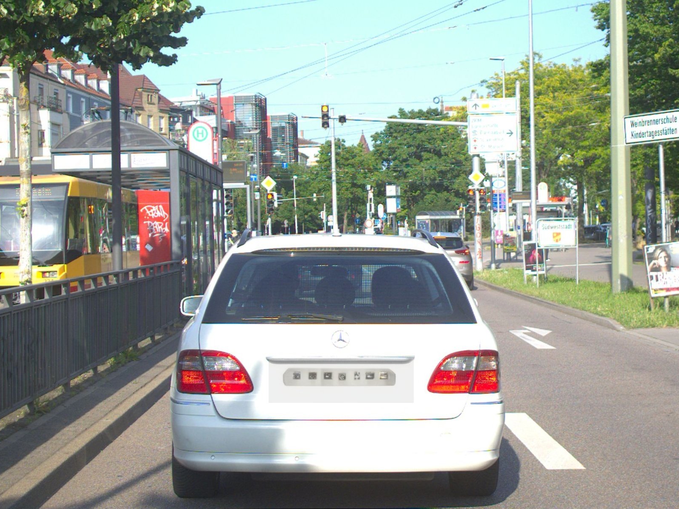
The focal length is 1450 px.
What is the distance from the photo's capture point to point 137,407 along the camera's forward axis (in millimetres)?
11446

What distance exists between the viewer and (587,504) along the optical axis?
8.00 meters

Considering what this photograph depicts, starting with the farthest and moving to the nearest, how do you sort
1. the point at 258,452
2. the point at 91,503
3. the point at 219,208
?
the point at 219,208
the point at 91,503
the point at 258,452

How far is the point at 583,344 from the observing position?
1995 centimetres

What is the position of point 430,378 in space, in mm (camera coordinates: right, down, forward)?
(431, 589, 6922)

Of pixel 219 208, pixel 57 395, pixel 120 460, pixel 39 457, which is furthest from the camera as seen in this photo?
pixel 219 208

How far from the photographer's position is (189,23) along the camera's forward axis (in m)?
13.5

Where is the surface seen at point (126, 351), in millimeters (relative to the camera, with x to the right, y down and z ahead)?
(-2181, 992, 14879)

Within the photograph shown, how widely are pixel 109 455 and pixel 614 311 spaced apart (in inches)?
660

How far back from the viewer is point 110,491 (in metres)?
8.42

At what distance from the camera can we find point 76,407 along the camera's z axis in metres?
11.2

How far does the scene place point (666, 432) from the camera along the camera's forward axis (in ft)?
35.8

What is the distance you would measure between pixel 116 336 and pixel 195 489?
22.3 feet

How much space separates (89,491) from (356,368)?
2317mm

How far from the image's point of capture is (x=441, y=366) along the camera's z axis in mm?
6901

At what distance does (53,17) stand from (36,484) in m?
5.36

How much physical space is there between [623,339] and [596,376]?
556cm

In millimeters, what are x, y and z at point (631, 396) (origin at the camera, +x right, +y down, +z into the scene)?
(2672, 1288, 13289)

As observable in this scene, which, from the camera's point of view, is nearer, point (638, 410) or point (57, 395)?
point (57, 395)

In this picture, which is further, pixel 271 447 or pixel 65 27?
pixel 65 27

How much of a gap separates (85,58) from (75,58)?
88 millimetres

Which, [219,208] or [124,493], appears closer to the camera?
[124,493]

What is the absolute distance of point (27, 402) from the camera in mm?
10383
